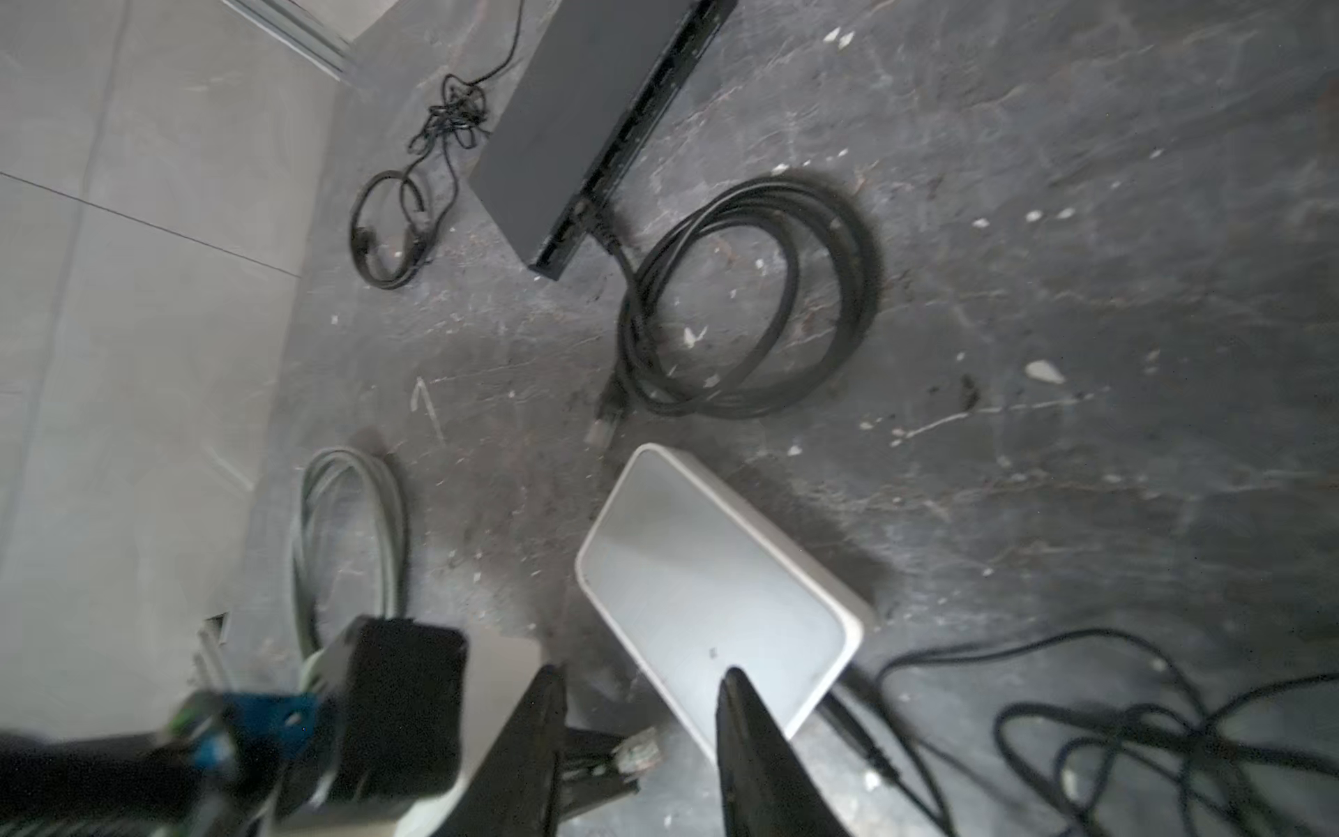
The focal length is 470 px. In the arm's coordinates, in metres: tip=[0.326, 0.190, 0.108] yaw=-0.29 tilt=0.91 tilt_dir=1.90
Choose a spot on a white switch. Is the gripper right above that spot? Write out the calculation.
White switch: at (713, 579)
Going straight down, the gripper lands at: (774, 627)
Error right in the picture ~ -0.023 m
Error up in the picture ~ 0.013 m
Picture right, in the arm's axes = (cos(yaw), sin(yaw)) = (cos(-0.29), sin(-0.29)) = (0.958, -0.286)
Picture up, in the arm's axes = (-sin(yaw), cos(yaw)) = (0.286, 0.958)
Move = error right * picture right + error up * picture up = -0.023 * (0.958, -0.286) + 0.013 * (0.286, 0.958) = (-0.018, 0.019) m
Target = tip + move = (0.326, 0.190) + (-0.018, 0.019) = (0.308, 0.209) m
Distance to move = sqrt((-0.018)**2 + 0.019**2) = 0.026 m
Lined up (within 0.02 m)? 0.026 >= 0.02, so no
